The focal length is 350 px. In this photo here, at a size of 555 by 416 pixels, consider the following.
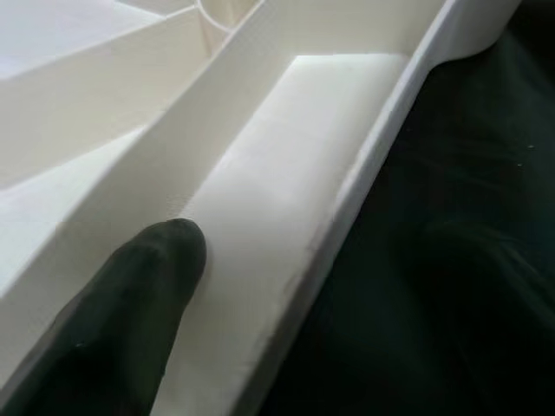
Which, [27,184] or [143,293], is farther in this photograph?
[27,184]

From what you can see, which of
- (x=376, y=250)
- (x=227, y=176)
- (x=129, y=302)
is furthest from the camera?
(x=227, y=176)

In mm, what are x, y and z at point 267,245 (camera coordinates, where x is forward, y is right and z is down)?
(114, -4, 12)

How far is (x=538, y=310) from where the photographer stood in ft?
0.20

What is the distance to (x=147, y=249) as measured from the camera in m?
0.07

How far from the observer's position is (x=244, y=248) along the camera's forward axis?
12.0cm

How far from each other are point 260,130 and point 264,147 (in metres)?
0.01

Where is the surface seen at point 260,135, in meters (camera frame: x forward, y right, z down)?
(0.147, -0.008, -0.030)

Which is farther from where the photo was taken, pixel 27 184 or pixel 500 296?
pixel 27 184

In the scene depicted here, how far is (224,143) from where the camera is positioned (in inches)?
5.56

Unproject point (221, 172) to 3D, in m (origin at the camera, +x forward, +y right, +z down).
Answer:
(0.140, -0.024, -0.014)

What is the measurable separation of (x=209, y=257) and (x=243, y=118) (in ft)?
0.20

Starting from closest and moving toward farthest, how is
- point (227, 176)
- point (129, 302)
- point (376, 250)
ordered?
point (129, 302)
point (376, 250)
point (227, 176)

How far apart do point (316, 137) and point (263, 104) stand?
0.04 m

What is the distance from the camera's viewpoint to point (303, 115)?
14.8 centimetres

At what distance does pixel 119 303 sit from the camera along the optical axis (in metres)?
0.06

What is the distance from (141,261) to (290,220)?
5.7 centimetres

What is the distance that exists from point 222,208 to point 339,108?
6.2 centimetres

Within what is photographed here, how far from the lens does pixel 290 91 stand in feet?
0.53

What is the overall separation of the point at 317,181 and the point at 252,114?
0.173 ft

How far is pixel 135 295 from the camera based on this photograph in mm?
63

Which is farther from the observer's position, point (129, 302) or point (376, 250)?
point (376, 250)

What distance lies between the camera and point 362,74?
154mm
